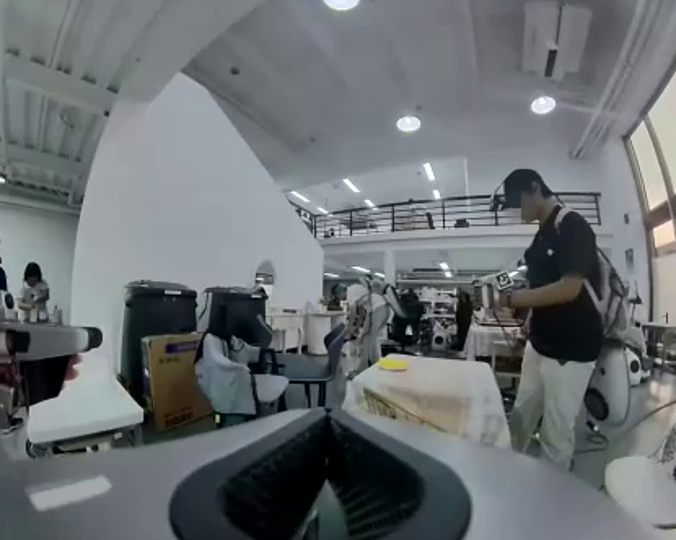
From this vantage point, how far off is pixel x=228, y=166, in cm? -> 292.2 cm
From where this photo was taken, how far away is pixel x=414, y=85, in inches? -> 184.4 in
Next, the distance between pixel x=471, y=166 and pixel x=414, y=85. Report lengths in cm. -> 245.5 cm
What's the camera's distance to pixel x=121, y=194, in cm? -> 147.0 cm
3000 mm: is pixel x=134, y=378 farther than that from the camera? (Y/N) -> N
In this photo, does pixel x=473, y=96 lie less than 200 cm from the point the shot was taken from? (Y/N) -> N
